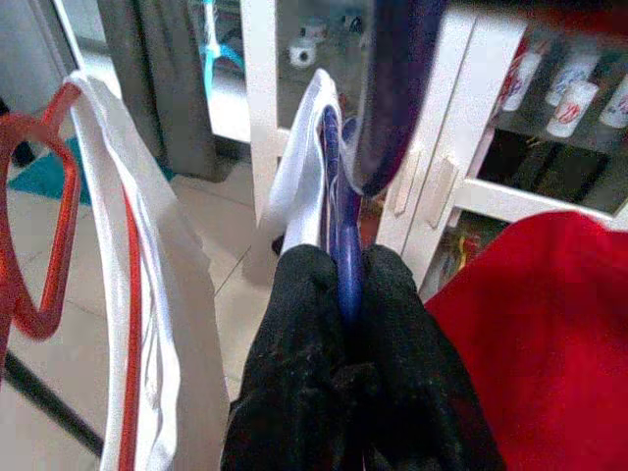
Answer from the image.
- closer to camera (the spot at pixel x=157, y=28 vs the spot at pixel x=430, y=137): The spot at pixel x=430, y=137.
- closer to camera (the spot at pixel x=441, y=89 vs the spot at pixel x=432, y=196): The spot at pixel x=441, y=89.
- closer to camera (the spot at pixel x=140, y=61 vs the spot at pixel x=301, y=306): The spot at pixel x=301, y=306.
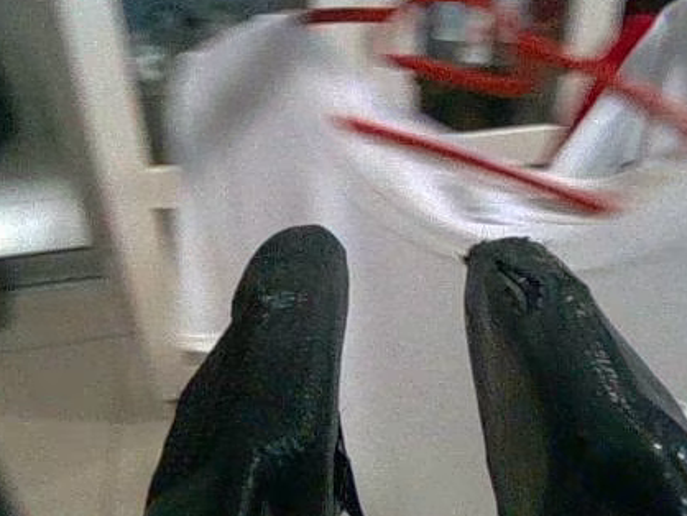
- closer to camera (the spot at pixel x=160, y=33 vs the spot at pixel x=602, y=124): The spot at pixel x=602, y=124.
- closer to camera (the spot at pixel x=69, y=86 vs the spot at pixel x=557, y=362): The spot at pixel x=557, y=362.
- closer to camera (the spot at pixel x=56, y=33 vs the spot at pixel x=505, y=296): The spot at pixel x=505, y=296.
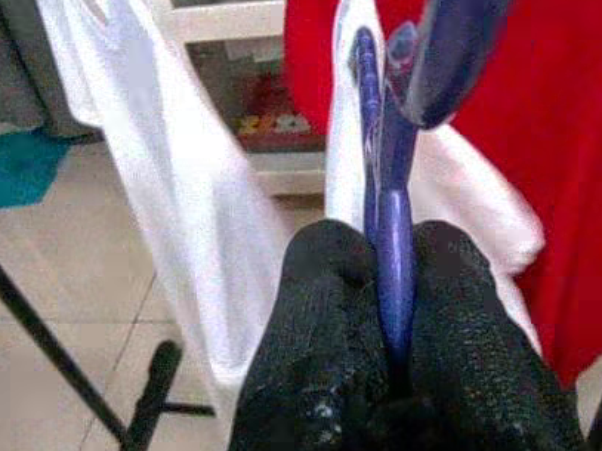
- closer to camera (the spot at pixel x=79, y=433 vs the spot at pixel x=382, y=422): The spot at pixel x=382, y=422.
- closer to camera (the spot at pixel x=574, y=232 vs the spot at pixel x=339, y=256): The spot at pixel x=339, y=256.
- closer to camera (the spot at pixel x=6, y=99 vs the spot at pixel x=435, y=399): The spot at pixel x=435, y=399.
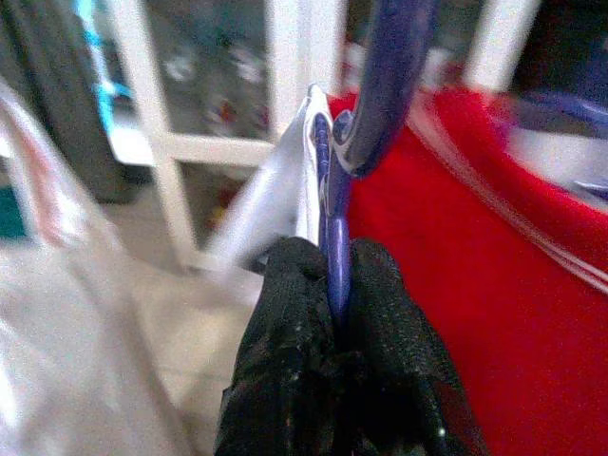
- closer to camera (the spot at pixel x=147, y=108 vs the spot at pixel x=294, y=286): The spot at pixel x=294, y=286.
- closer to camera (the spot at pixel x=276, y=332 vs the spot at pixel x=491, y=38): The spot at pixel x=276, y=332.
- closer to camera (the spot at pixel x=224, y=118 vs the spot at pixel x=297, y=36): The spot at pixel x=297, y=36.
